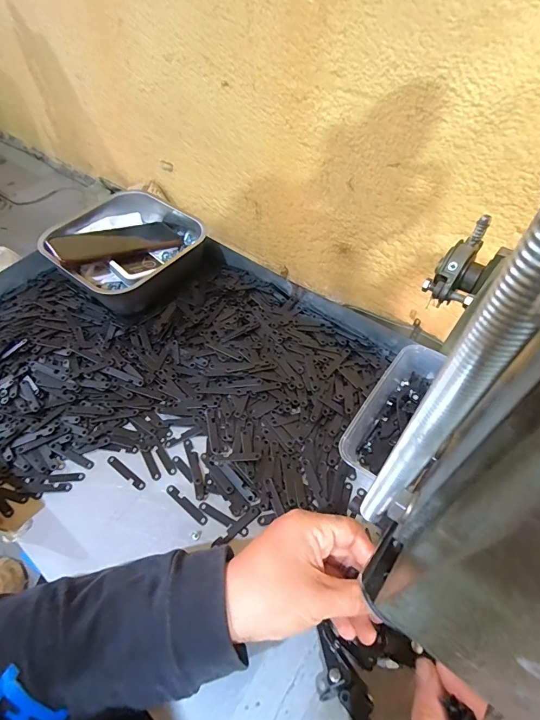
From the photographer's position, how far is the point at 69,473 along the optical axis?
0.39m

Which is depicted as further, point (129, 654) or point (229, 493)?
point (229, 493)

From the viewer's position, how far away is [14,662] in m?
0.23

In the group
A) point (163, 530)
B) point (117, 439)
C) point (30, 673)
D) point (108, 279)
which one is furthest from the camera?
point (108, 279)

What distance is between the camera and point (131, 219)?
1.928ft

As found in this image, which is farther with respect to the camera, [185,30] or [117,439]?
[185,30]

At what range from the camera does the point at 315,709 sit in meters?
0.27

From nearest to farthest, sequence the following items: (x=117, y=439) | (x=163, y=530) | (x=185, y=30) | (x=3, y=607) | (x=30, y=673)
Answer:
(x=30, y=673) → (x=3, y=607) → (x=163, y=530) → (x=117, y=439) → (x=185, y=30)

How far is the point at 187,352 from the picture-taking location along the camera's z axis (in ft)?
1.51

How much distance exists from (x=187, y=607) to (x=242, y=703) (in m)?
0.11

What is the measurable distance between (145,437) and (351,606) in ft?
0.84

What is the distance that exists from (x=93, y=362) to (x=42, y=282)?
174 mm

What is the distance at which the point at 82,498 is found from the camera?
0.37 meters

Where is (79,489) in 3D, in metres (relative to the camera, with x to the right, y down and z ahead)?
(-0.189, 0.128, 0.378)

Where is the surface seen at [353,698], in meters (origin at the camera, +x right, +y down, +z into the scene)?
(0.059, 0.240, 0.270)

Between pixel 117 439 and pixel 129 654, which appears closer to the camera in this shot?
pixel 129 654

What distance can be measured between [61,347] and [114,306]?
0.267ft

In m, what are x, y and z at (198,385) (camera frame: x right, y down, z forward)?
(-0.082, 0.029, 0.436)

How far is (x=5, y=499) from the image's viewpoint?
37.1 centimetres

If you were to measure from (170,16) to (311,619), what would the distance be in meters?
1.72

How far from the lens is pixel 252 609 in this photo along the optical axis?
23.4 cm

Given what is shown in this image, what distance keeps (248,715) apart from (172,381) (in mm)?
300

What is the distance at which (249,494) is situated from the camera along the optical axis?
36.2 centimetres
